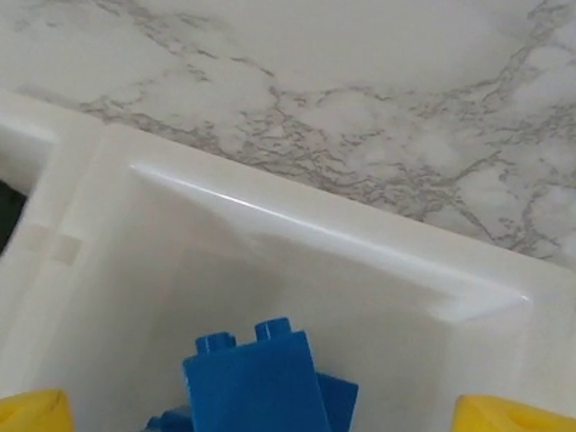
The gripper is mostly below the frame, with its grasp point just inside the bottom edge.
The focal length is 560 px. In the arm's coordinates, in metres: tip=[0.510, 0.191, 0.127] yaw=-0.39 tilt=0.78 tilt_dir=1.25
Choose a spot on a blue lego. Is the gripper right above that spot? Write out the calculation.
Blue lego: at (260, 421)
Where the gripper would land: (275, 417)
Error right in the picture ~ -0.004 m
Error up in the picture ~ -0.001 m
Picture right, in the arm's axes = (cos(yaw), sin(yaw)) = (cos(-0.39), sin(-0.39)) = (0.925, -0.380)
Picture up, in the arm's axes = (-sin(yaw), cos(yaw)) = (0.380, 0.925)
Move = error right * picture right + error up * picture up = -0.004 * (0.925, -0.380) + (-0.001) * (0.380, 0.925) = (-0.004, 0.001) m
Target = tip + move = (0.510, 0.191) + (-0.004, 0.001) = (0.506, 0.192) m
Length of the move = sqrt((-0.004)**2 + 0.001**2) = 0.004 m
Lined up (within 0.02 m)? 0.004 < 0.02, so yes
